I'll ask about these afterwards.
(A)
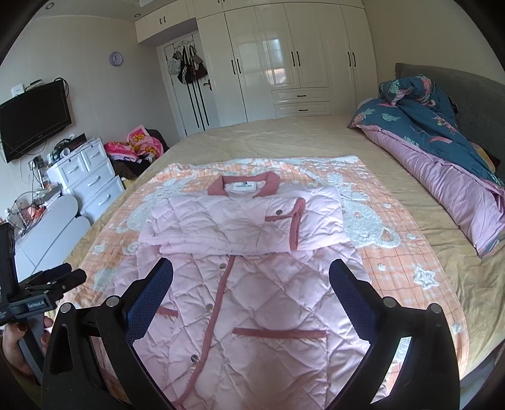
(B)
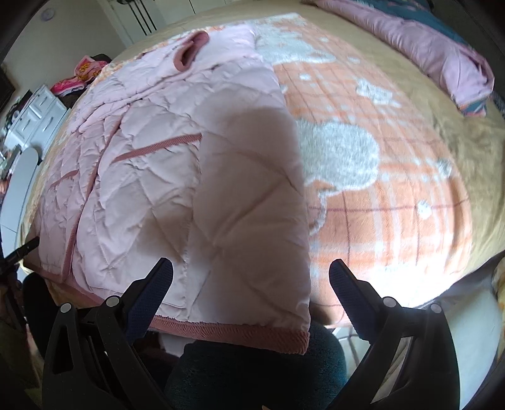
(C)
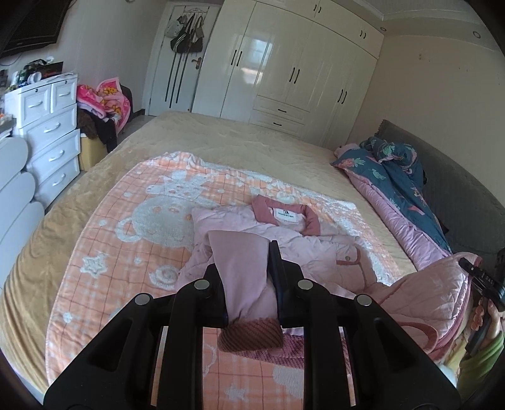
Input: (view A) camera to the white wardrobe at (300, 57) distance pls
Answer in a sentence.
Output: The distance between the camera and the white wardrobe at (300, 57) comes out to 76 inches.
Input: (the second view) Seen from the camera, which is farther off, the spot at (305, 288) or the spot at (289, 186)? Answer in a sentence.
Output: Ranking the spot at (305, 288) and the spot at (289, 186) by depth, the farther comes out as the spot at (289, 186).
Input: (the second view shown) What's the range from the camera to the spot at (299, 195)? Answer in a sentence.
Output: From the look of it, the spot at (299, 195) is 5 inches from the camera.
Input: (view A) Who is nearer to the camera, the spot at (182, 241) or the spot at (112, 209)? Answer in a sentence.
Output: Of the spot at (182, 241) and the spot at (112, 209), the one in front from the camera's view is the spot at (182, 241).
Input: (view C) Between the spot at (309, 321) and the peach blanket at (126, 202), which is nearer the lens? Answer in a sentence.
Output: Comparing the peach blanket at (126, 202) and the spot at (309, 321), the smaller distance from the camera belongs to the spot at (309, 321).
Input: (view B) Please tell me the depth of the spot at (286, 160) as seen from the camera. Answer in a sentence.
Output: The spot at (286, 160) is at a depth of 6 inches.
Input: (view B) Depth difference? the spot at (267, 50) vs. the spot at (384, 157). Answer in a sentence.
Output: Taking the spot at (384, 157) as the reference, the spot at (267, 50) is farther away by 6 inches.
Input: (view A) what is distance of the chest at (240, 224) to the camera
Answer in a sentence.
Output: From where the picture was taken, the chest at (240, 224) is about 16 inches away.
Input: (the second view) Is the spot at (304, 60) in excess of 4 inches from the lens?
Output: Yes.
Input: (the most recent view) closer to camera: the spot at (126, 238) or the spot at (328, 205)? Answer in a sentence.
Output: Of the spot at (126, 238) and the spot at (328, 205), nearest the camera position is the spot at (126, 238).
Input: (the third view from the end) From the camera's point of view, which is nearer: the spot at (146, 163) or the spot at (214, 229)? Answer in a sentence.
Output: Of the spot at (146, 163) and the spot at (214, 229), the shallower in depth is the spot at (214, 229).
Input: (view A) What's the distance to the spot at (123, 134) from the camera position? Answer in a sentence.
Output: The spot at (123, 134) has a depth from the camera of 75 inches.
